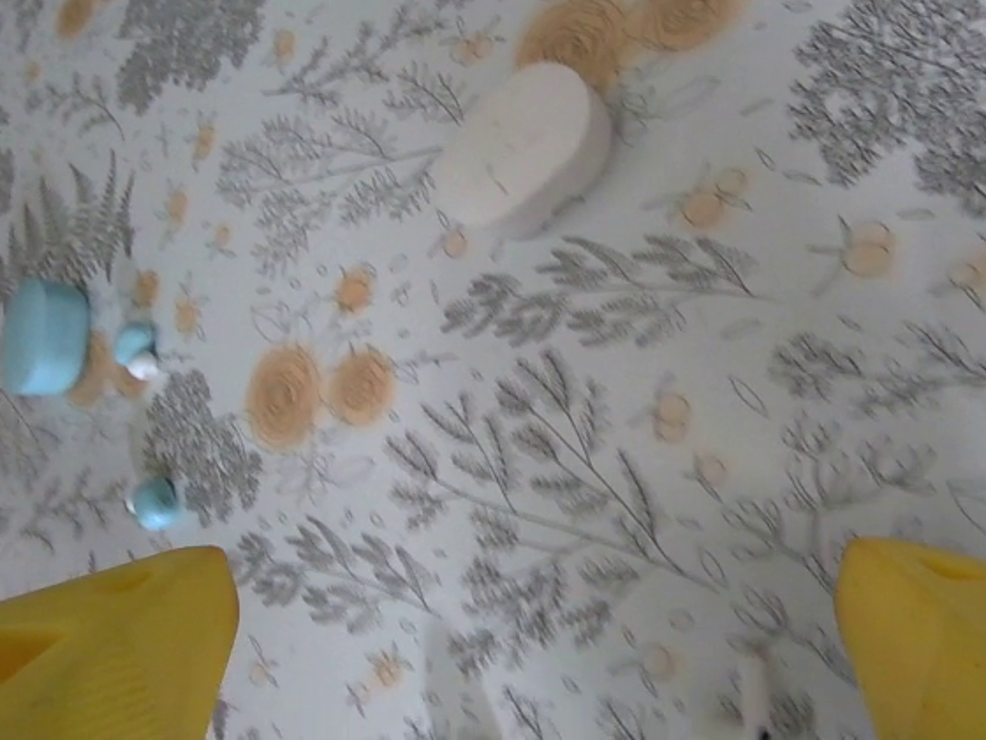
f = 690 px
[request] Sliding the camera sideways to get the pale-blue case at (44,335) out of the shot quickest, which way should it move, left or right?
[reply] Right.
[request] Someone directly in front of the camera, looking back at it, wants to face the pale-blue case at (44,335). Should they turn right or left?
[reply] Right.
